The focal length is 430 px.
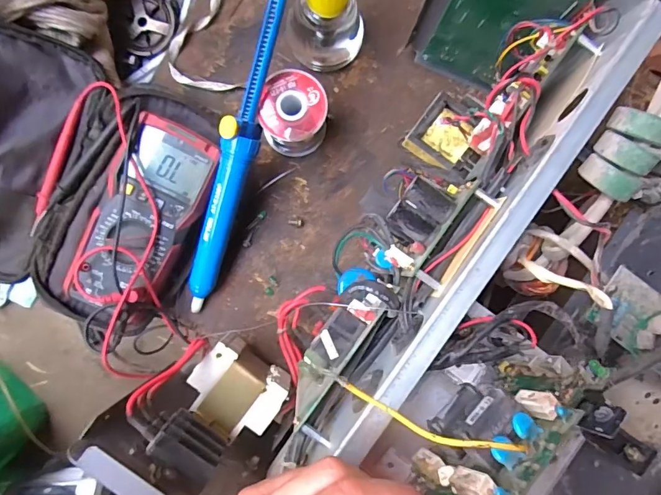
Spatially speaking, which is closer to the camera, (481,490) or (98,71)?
(481,490)

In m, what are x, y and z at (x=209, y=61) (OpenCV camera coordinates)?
(-0.125, -0.192, 0.447)

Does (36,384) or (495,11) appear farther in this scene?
(36,384)

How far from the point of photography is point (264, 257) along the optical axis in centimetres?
44.4

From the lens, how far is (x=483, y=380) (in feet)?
0.970

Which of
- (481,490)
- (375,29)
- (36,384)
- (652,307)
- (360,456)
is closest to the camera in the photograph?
(481,490)

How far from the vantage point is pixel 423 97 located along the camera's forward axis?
45.7 cm

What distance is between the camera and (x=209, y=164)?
399 mm

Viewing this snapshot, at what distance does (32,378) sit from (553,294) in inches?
55.90

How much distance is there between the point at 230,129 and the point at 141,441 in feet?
0.795

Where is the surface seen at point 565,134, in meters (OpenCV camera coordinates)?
(0.139, -0.067, 0.257)

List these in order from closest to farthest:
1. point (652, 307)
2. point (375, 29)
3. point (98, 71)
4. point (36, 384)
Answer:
point (652, 307), point (98, 71), point (375, 29), point (36, 384)

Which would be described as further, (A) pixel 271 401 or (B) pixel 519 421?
(A) pixel 271 401

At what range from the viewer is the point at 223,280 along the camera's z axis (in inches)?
17.45

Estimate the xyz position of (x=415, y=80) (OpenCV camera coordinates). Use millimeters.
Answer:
(90, -176, 459)

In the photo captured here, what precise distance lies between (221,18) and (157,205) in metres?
0.209

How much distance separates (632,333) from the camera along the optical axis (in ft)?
0.915

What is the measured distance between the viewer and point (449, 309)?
0.822 feet

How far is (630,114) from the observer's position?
0.905 ft

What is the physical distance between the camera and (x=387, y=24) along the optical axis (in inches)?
18.20

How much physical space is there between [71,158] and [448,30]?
369 millimetres

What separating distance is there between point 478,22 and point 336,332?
0.918ft

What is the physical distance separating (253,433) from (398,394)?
0.568 feet
